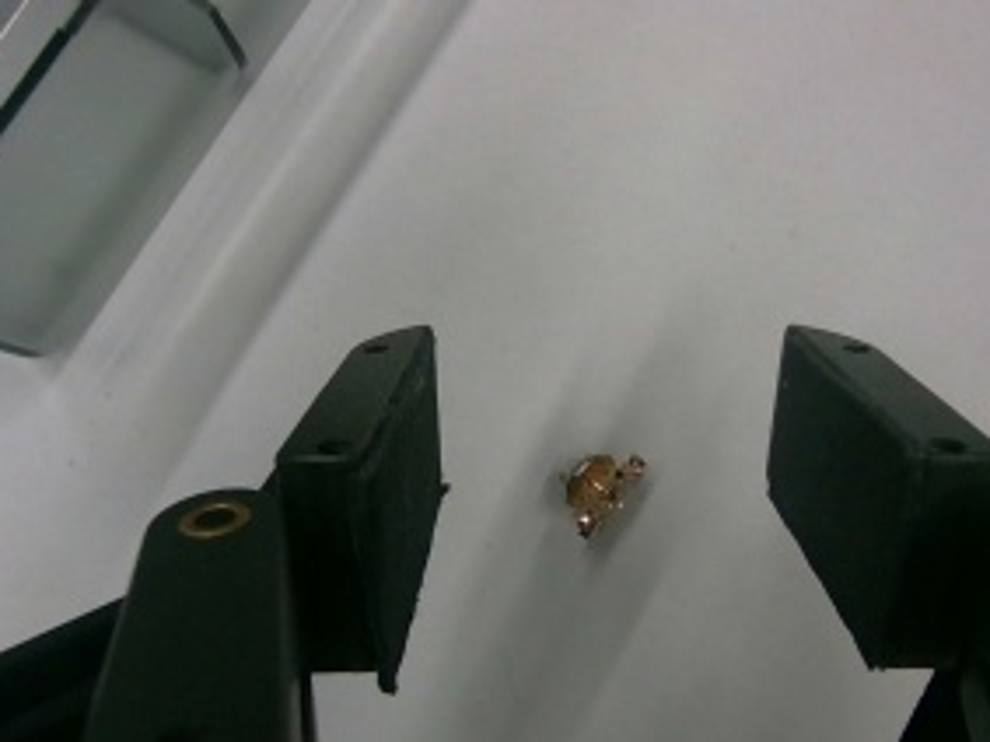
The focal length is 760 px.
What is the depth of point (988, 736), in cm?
7.2
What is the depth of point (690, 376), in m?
0.139
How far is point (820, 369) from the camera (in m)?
0.093
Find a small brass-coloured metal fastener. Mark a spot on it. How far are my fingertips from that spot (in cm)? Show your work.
Where the fingertips would meet: at (589, 387), depth ≈ 10.8 cm
Small brass-coloured metal fastener: at (599, 481), depth ≈ 12.9 cm
Forward = object depth - fingertip depth = 12.9 - 10.8 = 2.1 cm
Right of the fingertips ≈ 0.3 cm
Down from the fingertips ≈ 1.5 cm
Distance = √(forward² + right² + down²) = √(2.1² + 0.3² + 1.5²) = 2.6 cm
